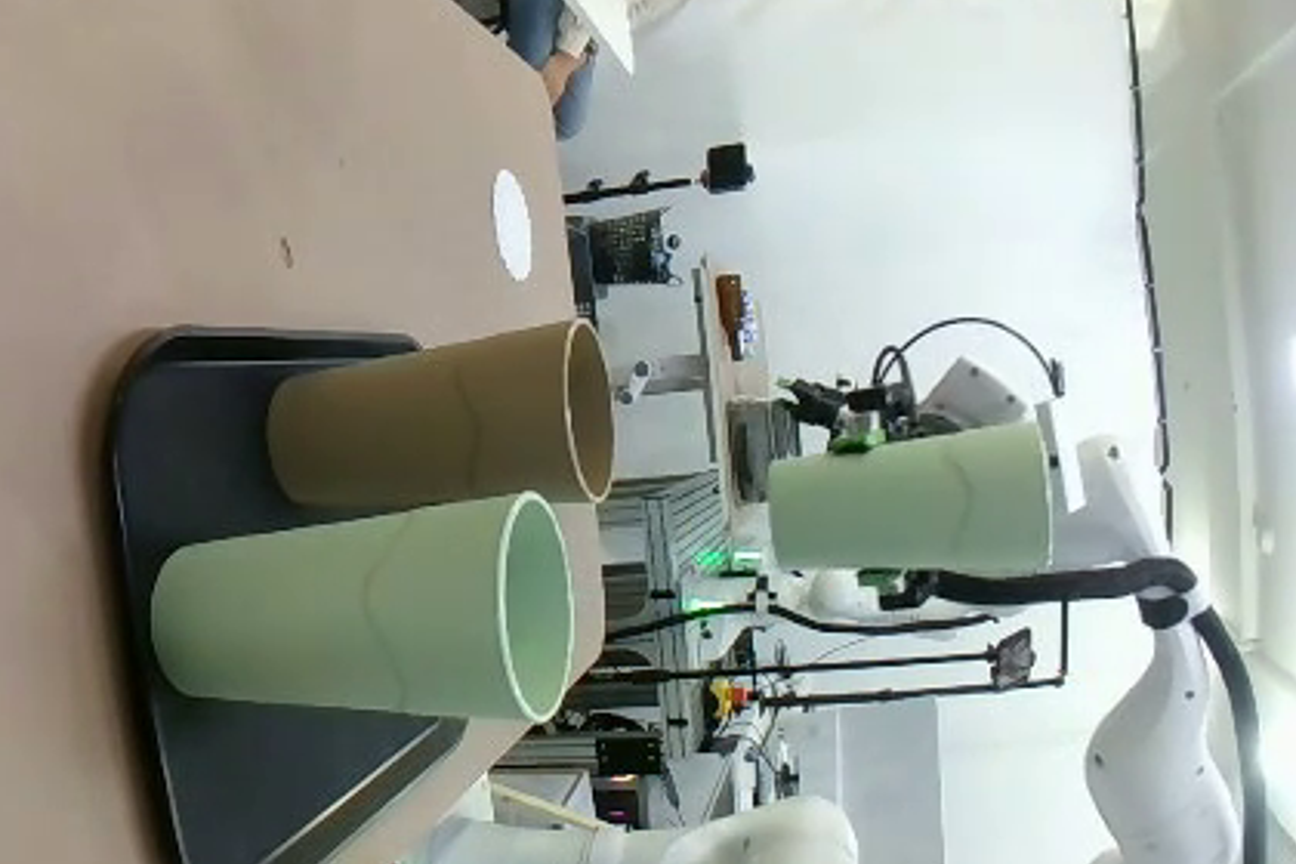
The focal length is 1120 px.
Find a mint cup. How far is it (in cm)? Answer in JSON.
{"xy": [433, 609], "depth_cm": 38.5}
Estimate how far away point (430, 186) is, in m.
0.795
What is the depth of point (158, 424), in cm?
44.8
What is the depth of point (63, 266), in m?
0.398
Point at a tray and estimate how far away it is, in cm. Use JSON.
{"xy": [263, 791], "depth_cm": 52.2}
